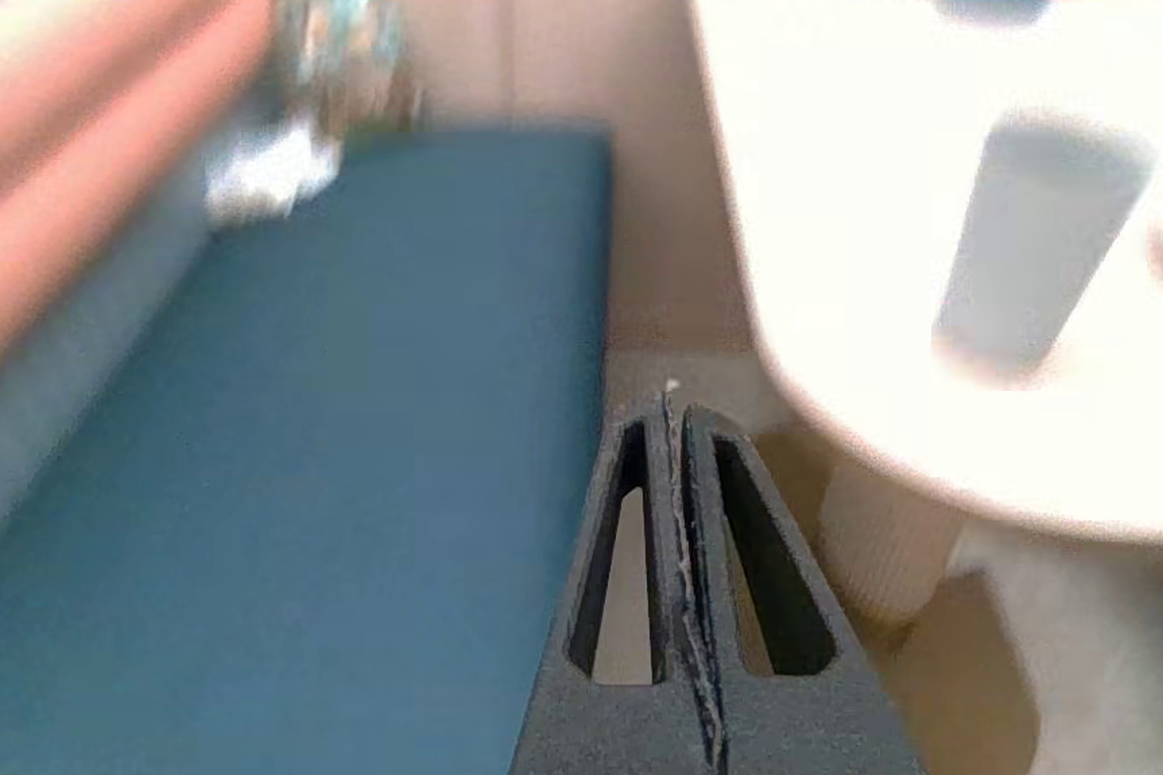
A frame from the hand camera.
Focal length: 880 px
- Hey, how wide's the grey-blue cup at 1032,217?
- 64 millimeters.
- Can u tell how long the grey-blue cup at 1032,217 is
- 119 millimeters.
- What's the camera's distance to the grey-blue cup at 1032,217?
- 394 millimeters.
